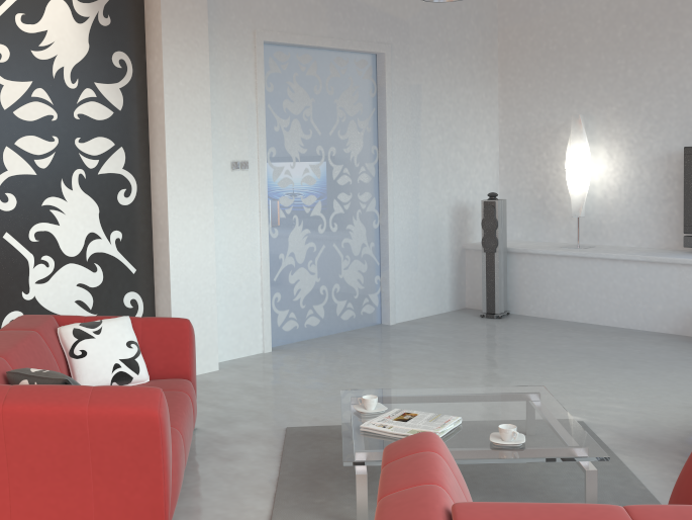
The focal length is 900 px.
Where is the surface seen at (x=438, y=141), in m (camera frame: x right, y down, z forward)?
(0.90, -1.15, 8.64)

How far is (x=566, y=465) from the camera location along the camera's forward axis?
4.47 m

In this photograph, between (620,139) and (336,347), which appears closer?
(336,347)

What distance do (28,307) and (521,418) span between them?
3.24m

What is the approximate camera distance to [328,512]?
394cm

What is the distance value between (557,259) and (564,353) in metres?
1.56

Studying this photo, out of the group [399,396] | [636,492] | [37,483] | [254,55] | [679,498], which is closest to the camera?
[679,498]

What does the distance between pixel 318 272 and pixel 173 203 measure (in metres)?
1.84

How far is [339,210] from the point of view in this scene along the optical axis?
25.8ft

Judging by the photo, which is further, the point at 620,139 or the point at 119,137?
the point at 620,139

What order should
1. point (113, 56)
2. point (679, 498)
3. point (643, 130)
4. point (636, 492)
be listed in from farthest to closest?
point (643, 130) > point (113, 56) > point (636, 492) > point (679, 498)

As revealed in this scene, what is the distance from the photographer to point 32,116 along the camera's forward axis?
566cm

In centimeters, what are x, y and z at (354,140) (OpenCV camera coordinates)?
(7, -106, 792)

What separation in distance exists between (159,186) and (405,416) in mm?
2851

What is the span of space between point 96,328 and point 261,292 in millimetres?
2559

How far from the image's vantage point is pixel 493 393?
4.76 meters

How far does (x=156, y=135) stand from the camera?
20.4 ft

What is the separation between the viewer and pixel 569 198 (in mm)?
8853

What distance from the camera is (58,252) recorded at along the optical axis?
5853 millimetres

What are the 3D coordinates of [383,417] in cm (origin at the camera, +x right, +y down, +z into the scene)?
(17, 73, 424)

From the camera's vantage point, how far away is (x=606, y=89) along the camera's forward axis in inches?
333

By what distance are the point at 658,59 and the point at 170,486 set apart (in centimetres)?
639

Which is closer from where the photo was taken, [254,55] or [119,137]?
[119,137]
